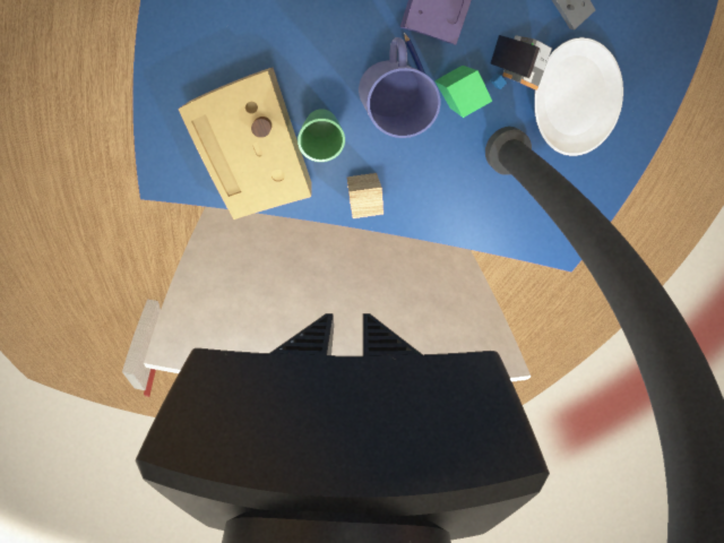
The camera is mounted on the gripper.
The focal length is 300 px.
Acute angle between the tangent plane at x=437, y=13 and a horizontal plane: 0°
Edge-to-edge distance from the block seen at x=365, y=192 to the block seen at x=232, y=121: 5.9 cm
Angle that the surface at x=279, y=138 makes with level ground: 0°
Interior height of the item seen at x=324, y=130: 7.2 cm
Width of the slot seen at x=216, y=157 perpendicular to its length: 2.5 cm
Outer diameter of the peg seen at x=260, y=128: 2.7 cm
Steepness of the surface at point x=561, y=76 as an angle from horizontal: 0°
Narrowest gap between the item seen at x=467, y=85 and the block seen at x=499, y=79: 3.0 cm
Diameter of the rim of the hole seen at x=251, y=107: 1.8 cm
